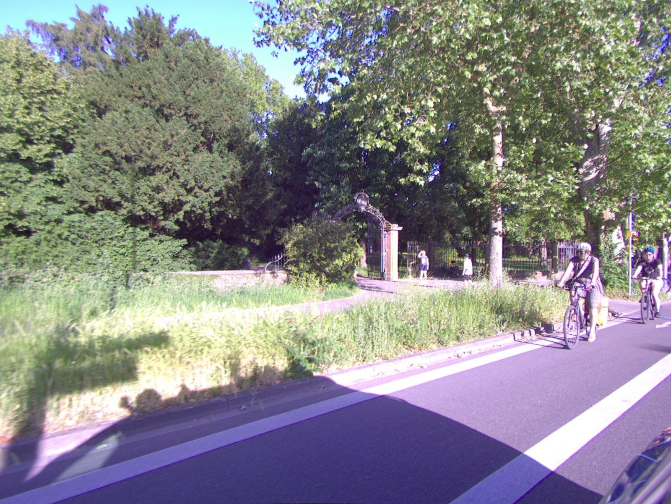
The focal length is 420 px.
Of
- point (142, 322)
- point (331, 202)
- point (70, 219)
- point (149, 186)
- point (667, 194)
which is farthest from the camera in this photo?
point (331, 202)

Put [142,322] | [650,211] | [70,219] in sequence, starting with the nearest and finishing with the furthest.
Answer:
[142,322]
[650,211]
[70,219]

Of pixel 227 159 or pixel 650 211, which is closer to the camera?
pixel 650 211

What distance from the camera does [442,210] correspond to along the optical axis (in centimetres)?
3835

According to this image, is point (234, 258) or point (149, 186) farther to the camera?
point (234, 258)

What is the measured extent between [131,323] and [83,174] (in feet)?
52.9

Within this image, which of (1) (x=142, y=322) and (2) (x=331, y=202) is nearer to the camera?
(1) (x=142, y=322)

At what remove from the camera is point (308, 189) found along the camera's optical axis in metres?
42.8

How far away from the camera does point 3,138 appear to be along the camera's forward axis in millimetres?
19390

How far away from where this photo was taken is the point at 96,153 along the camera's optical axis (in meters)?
21.2

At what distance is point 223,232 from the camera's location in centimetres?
2641

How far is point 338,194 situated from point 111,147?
641 inches

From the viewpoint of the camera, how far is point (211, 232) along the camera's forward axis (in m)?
28.5

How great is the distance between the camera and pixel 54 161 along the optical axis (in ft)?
70.4

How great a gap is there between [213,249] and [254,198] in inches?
176

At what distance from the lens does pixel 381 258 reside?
25.2m

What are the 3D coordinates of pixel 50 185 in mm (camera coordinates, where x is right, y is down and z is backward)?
(-15114, -3360, -21337)

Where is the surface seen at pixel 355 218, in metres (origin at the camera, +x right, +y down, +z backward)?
(1.58, -2.61, -33.46)

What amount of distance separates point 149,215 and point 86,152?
4726 mm

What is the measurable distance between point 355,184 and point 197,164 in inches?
623

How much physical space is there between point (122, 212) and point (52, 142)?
698cm

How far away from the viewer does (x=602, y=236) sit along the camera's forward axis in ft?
55.4

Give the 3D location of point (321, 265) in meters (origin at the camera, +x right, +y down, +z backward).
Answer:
(-0.67, 0.59, -18.94)
